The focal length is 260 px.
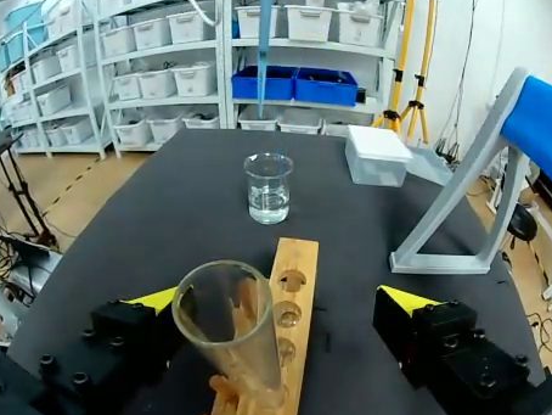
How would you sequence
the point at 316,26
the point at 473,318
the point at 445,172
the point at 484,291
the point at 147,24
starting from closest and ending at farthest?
the point at 473,318 < the point at 484,291 < the point at 445,172 < the point at 316,26 < the point at 147,24

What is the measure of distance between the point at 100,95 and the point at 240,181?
2820mm

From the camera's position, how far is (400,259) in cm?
28.5

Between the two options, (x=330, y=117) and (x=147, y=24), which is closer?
(x=147, y=24)

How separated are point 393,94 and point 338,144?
1.199m

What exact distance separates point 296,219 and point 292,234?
0.099ft

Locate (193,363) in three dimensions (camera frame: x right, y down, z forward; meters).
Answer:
(-0.081, 0.153, 0.209)

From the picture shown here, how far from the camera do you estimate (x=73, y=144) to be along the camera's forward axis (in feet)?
7.098

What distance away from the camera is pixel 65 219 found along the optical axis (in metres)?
1.446

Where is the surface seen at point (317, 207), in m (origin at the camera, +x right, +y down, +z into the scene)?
(0.065, 0.000, 0.398)

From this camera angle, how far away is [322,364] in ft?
0.691

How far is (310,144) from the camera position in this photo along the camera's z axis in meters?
0.573

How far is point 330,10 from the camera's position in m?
1.155

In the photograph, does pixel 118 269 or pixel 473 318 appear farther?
pixel 118 269

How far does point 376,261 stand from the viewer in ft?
1.020

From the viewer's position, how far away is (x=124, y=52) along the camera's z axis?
1527 mm

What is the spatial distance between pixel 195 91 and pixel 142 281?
1742 millimetres

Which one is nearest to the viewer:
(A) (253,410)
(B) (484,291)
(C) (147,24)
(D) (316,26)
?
(A) (253,410)

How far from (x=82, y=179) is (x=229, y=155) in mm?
2157

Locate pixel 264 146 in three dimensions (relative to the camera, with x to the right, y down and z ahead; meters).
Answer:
(-0.026, -0.136, 0.564)

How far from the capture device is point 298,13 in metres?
1.199

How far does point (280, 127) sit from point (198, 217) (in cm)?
162.6

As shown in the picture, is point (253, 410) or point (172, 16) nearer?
point (253, 410)
